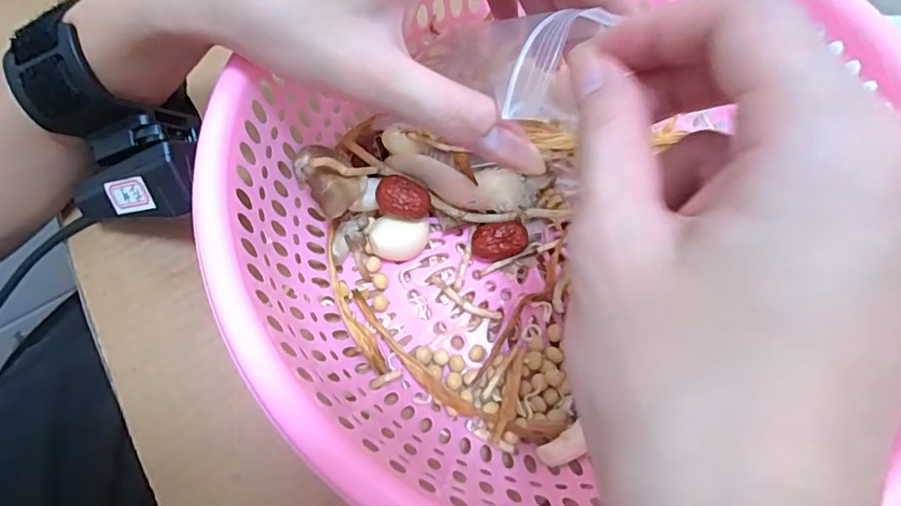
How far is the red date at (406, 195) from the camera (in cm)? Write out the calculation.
Edge pixels: (375, 197), (430, 198)
Real size: about 2.4 cm
Apparent size = sqrt((430 - 375)^2 + (198 - 197)^2) = 55 px
Focal length: about 540 px
Depth = focal length * real size / apparent size = 540 * 2.4 / 55 = 23.6 cm
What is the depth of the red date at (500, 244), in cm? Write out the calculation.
Edge pixels: (470, 241), (529, 241)
Real size: about 2.7 cm
Apparent size = 529 - 470 = 59 px
Depth = focal length * real size / apparent size = 540 * 2.7 / 59 = 24.7 cm
